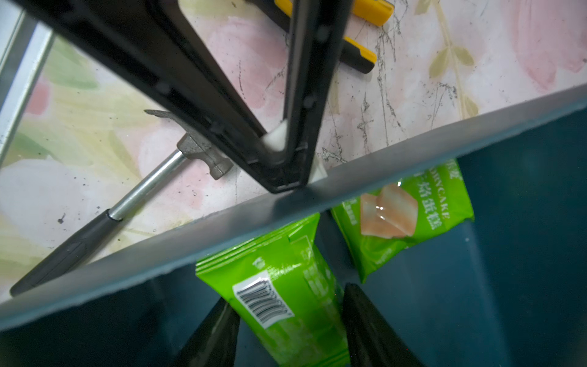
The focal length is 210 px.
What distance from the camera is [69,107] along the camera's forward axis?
0.144m

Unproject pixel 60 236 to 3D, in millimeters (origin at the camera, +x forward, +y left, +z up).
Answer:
(150, 169, -38)

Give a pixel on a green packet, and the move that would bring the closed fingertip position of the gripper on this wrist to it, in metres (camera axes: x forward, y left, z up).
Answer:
(279, 295), offset (-0.019, 0.005, 0.011)

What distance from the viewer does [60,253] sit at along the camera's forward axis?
14.2 cm

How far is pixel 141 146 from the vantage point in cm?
15.4

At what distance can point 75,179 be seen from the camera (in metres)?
0.149

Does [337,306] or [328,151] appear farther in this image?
[328,151]

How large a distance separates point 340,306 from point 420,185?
2.68 inches

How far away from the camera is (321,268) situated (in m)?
0.079

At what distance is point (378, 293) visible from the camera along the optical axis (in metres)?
0.131

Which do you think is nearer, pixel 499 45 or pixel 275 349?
pixel 275 349

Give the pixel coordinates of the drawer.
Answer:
(222, 222)

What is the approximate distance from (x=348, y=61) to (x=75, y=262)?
0.247 metres

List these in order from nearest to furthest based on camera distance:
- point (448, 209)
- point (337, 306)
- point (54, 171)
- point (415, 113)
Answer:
1. point (337, 306)
2. point (448, 209)
3. point (54, 171)
4. point (415, 113)

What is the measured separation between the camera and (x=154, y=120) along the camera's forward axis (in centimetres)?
15.4

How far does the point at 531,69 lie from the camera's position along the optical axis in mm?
205

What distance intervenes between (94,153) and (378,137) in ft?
0.741

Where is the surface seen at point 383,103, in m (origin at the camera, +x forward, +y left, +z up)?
(0.183, -0.083, 0.064)

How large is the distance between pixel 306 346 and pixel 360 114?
16.1cm
